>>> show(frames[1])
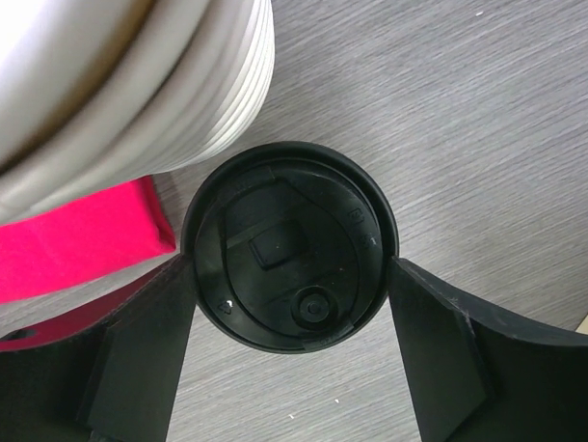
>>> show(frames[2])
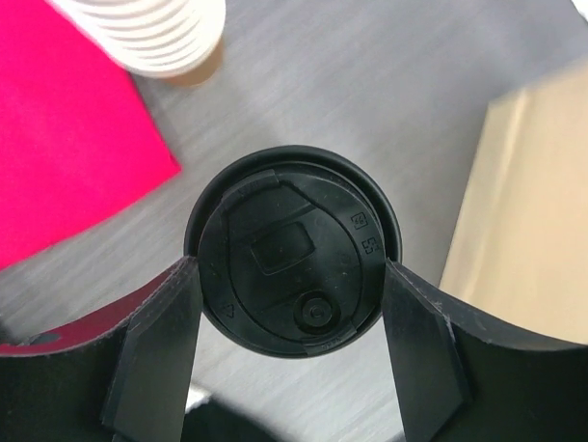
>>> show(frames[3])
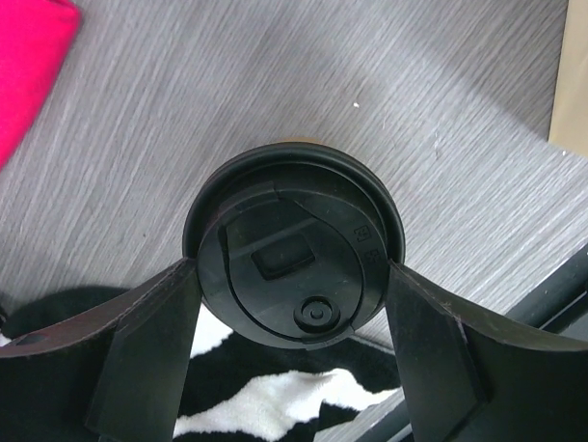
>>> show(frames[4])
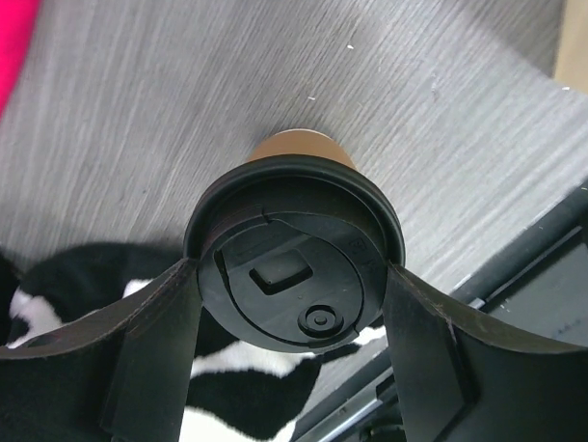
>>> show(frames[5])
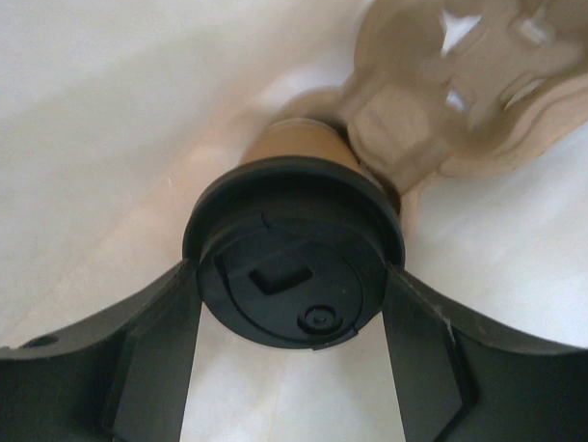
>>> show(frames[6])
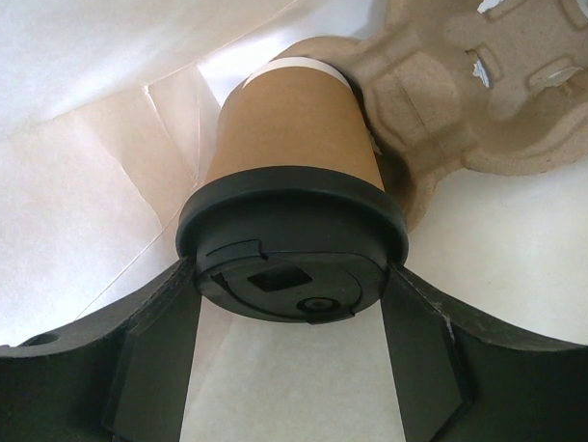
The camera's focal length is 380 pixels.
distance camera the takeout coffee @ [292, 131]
I'd say 0.149 metres.
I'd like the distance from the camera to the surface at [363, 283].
0.137 metres from the camera.
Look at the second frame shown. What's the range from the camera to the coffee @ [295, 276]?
0.146 metres.
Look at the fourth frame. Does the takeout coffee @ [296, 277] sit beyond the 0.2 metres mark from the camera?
No.
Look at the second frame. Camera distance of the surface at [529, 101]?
I'd estimate 0.273 metres.
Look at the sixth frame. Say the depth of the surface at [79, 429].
It's about 0.065 metres away.
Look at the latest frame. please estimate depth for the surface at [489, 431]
Depth: 0.067 metres.
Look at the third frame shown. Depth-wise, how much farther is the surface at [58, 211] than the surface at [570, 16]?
Approximately 0.067 metres.
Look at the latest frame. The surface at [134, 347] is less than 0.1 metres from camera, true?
Yes.
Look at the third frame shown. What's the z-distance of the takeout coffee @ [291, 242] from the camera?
It's roughly 0.138 metres from the lens.
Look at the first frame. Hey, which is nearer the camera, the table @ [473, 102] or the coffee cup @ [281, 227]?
Pretty sure it's the coffee cup.
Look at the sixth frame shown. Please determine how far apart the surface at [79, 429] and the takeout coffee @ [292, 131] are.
approx 0.116 metres
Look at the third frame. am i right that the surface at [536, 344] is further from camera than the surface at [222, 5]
No.
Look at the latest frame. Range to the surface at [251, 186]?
That's 0.127 metres.
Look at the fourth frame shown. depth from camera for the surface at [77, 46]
0.213 metres.
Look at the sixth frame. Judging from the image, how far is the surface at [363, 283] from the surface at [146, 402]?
~0.080 metres
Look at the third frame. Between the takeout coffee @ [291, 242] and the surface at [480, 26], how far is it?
Best guess: 0.158 metres.
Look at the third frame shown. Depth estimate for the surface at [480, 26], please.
It's 0.194 metres away.
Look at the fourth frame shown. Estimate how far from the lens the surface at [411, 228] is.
About 0.265 metres.
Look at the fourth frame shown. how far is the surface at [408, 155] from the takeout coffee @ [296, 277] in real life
approx 0.134 metres
